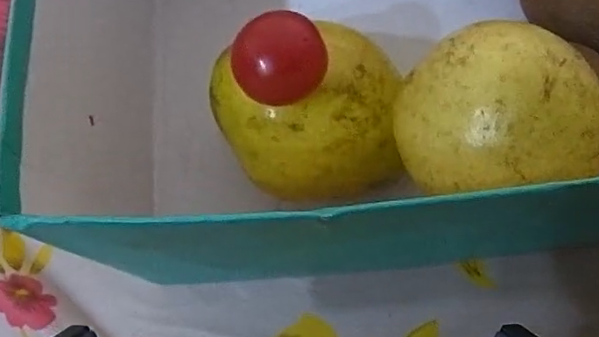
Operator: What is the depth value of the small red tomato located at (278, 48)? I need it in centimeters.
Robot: 17.4
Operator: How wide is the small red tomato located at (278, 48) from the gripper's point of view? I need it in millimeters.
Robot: 26
